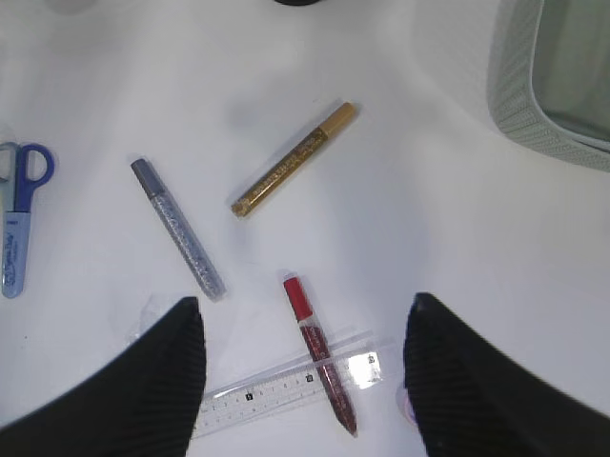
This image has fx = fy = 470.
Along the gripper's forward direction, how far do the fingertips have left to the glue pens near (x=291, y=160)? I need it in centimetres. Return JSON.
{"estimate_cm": 26.1}
